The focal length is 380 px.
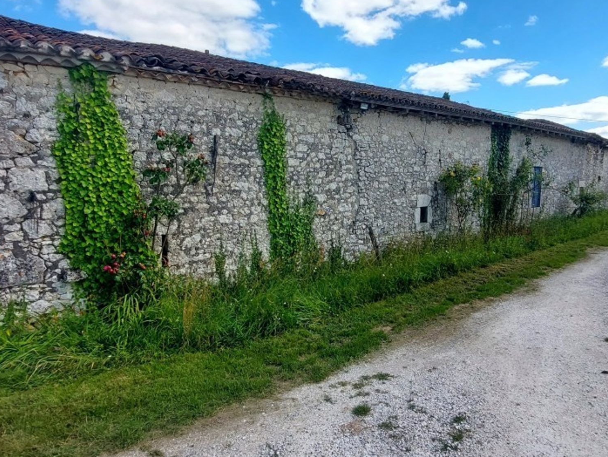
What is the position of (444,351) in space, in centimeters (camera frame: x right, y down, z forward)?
(168, 147, 453)

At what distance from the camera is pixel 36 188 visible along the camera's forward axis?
5.08 metres

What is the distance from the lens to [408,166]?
30.9 feet

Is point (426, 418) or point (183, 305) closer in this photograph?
point (426, 418)

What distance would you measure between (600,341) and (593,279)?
10.7 feet

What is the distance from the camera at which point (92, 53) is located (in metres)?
5.13

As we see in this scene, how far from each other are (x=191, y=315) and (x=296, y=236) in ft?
9.63

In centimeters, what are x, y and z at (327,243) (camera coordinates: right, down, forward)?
(50, 31, 802)

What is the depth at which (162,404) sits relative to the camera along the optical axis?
3622 mm

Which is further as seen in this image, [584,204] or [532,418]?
[584,204]

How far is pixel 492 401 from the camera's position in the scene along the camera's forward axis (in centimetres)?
346

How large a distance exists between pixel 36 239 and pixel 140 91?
245 centimetres

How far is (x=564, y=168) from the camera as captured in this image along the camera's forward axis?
14.8m

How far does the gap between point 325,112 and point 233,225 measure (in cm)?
305

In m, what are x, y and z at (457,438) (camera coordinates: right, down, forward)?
(1.21, 1.64, 2.98)

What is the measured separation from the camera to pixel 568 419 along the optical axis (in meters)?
3.13

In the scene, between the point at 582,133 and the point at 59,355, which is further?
the point at 582,133

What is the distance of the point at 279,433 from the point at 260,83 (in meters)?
5.50

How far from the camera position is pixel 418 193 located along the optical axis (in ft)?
31.8

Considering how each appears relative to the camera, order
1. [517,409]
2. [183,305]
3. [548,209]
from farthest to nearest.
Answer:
[548,209] → [183,305] → [517,409]

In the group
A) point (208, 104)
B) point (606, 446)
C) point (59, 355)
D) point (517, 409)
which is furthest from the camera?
point (208, 104)

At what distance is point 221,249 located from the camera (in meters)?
6.61

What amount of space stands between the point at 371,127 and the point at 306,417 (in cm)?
676
